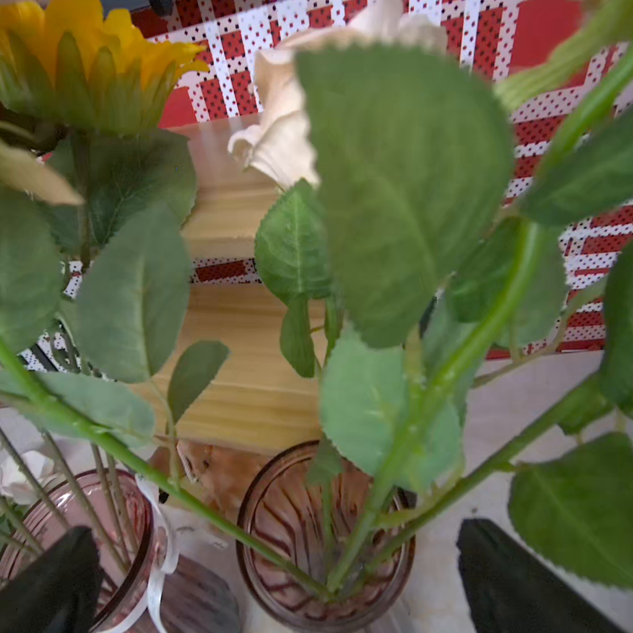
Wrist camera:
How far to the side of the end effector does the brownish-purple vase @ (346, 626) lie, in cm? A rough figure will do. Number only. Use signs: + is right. +3
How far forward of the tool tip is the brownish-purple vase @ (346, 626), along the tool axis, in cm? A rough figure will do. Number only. 4
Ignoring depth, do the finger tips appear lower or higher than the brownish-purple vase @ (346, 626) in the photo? higher
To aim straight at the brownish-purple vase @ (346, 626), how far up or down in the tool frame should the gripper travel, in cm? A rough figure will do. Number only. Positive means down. +10
